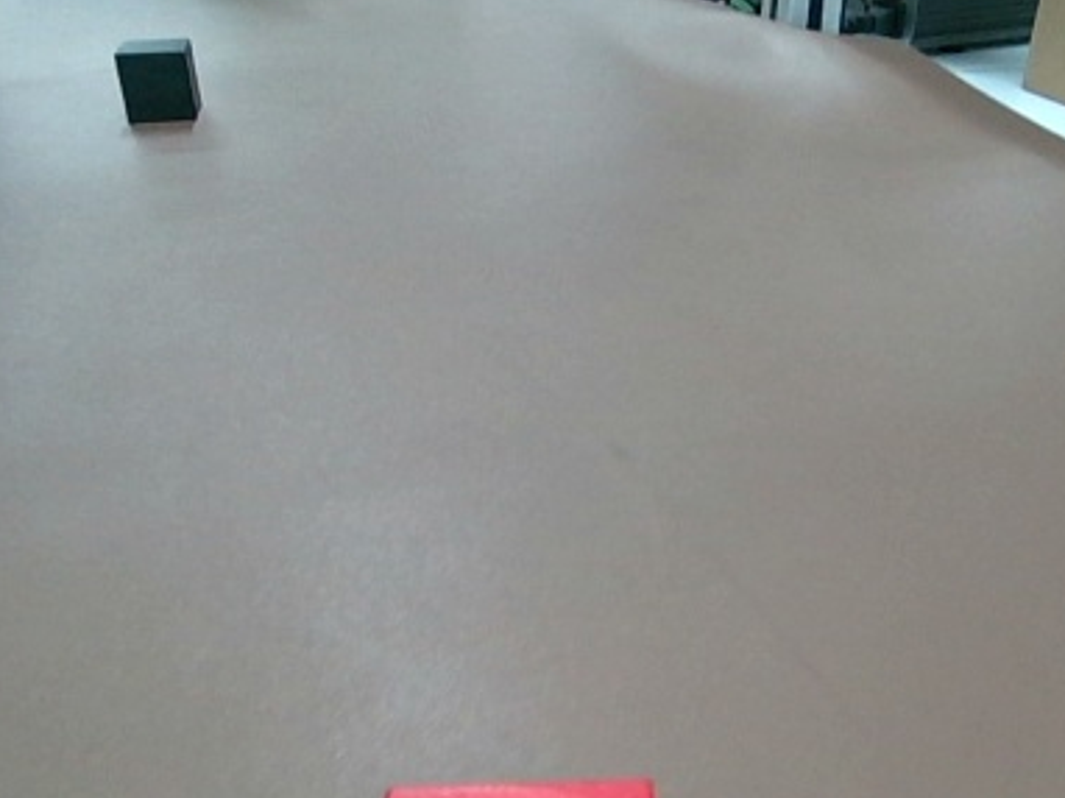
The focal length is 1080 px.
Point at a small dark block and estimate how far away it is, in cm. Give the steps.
Pixel: (157, 71)
Edges: (123, 87), (197, 75)
Size in the image = √((197 - 123)² + (87 - 75)²) = 75 px
True size ≈ 3.8 cm
Depth = focal length · true size / size in the image = 1080 · 3.8 / 75 = 54.7 cm
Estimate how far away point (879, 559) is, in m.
0.247
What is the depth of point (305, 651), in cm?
21.9
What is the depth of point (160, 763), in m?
0.194
